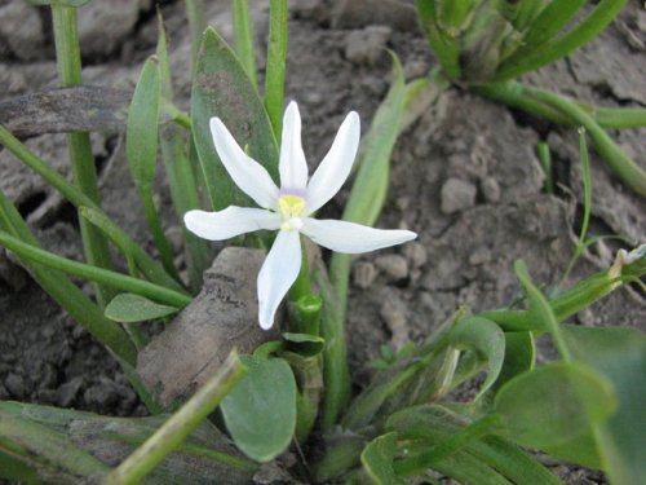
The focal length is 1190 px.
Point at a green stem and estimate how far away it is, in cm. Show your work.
Pixel: (80, 140)
Endpoints: (60, 5), (104, 303)
Span in pixels = sqrt((104 - 60)^2 + (303 - 5)^2) = 301 px
Physical span ≈ 3.6 cm
Distance from the camera = focal length * physical span / span in pixels = 1190 * 3.6 / 301 = 14.2 cm
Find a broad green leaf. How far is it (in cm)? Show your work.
Pixel: (234, 113)
Endpoints: (212, 29), (240, 204)
Span in pixels = sqrt((240 - 212)^2 + (204 - 29)^2) = 177 px
Physical span ≈ 2.0 cm
Distance from the camera = focal length * physical span / span in pixels = 1190 * 2.0 / 177 = 13.4 cm
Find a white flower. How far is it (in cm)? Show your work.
Pixel: (290, 206)
Endpoints: (259, 320), (352, 113)
Span in pixels = sqrt((352 - 259)^2 + (320 - 113)^2) = 227 px
Physical span ≈ 2.4 cm
Distance from the camera = focal length * physical span / span in pixels = 1190 * 2.4 / 227 = 12.6 cm
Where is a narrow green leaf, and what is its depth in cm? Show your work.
Pixel: (362, 215)
Endpoints: (323, 427), (395, 57)
Span in pixels = sqrt((395 - 323)^2 + (427 - 57)^2) = 377 px
Physical span ≈ 5.2 cm
Distance from the camera = focal length * physical span / span in pixels = 1190 * 5.2 / 377 = 16.4 cm
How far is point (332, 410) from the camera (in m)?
0.146
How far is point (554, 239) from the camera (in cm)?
17.2
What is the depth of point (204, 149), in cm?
13.6
